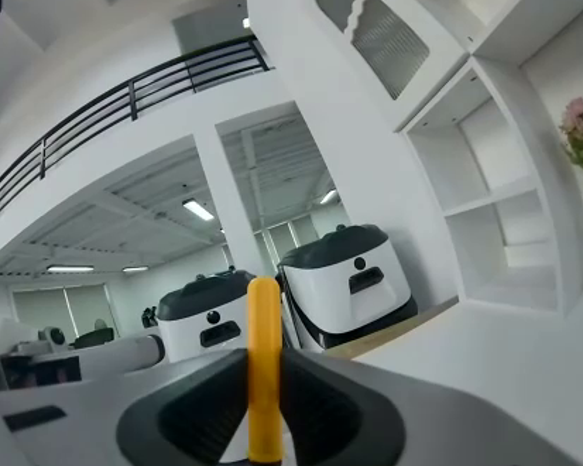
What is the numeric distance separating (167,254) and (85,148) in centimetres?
490.5

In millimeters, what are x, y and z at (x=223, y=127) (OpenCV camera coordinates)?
(-618, -1004, 1851)

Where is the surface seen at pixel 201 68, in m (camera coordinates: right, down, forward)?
(-1.014, -1.989, 2.071)

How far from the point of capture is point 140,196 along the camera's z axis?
2.681 m

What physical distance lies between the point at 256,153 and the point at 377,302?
2699 mm

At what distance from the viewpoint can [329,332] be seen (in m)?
0.852

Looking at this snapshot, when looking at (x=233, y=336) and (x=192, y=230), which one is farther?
(x=192, y=230)

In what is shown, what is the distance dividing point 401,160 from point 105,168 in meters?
2.406

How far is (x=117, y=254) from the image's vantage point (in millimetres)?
4253

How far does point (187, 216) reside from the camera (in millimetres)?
3984

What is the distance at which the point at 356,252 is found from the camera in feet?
2.970

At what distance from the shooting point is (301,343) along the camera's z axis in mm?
1059

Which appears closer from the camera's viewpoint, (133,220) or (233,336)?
(233,336)

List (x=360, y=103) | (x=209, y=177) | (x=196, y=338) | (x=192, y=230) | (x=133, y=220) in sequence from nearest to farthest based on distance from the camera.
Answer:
1. (x=196, y=338)
2. (x=360, y=103)
3. (x=209, y=177)
4. (x=133, y=220)
5. (x=192, y=230)

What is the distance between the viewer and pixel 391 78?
19.27 inches

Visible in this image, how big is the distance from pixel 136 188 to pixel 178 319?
100.40 inches

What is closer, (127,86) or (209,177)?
(209,177)

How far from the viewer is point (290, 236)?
7276 millimetres

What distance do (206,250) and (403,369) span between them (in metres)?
6.611

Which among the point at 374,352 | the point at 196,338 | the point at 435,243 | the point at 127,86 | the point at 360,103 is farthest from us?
the point at 127,86

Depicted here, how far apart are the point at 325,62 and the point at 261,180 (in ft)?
9.645

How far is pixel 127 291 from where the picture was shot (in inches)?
219.50

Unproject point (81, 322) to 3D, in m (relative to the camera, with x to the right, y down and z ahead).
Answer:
(-5.652, 2.419, 3.893)
